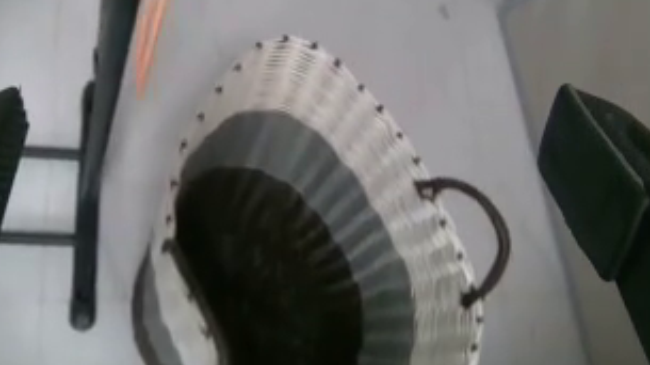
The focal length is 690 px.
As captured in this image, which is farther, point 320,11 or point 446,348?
point 320,11

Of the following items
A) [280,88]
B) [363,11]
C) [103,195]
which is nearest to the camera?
[280,88]

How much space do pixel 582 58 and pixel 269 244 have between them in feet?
2.416

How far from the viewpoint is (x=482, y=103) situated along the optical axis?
1499 mm

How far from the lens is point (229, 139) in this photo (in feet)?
3.173

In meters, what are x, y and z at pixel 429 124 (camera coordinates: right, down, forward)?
(0.204, -0.118, 1.424)

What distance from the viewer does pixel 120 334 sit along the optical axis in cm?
109.9

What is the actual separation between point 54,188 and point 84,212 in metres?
0.064

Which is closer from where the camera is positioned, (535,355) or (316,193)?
(316,193)

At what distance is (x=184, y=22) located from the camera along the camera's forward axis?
1.294m

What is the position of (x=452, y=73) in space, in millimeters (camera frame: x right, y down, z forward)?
(264, -231, 1494)

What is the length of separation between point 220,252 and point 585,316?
2.383 feet

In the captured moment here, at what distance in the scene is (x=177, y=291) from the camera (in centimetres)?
67.9

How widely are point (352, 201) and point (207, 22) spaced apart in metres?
0.552

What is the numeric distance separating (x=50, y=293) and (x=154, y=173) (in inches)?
10.34

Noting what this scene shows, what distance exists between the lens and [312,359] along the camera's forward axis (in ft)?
3.496

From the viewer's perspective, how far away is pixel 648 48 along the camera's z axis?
1.272 metres

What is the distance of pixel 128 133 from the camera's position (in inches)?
46.76

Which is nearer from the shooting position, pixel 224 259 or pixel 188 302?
pixel 188 302

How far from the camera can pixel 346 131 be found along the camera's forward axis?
0.904 metres

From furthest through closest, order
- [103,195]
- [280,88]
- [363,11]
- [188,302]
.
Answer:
[363,11]
[103,195]
[280,88]
[188,302]

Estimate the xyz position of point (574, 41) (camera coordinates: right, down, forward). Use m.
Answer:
(0.484, -0.279, 1.415)

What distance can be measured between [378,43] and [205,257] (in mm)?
615
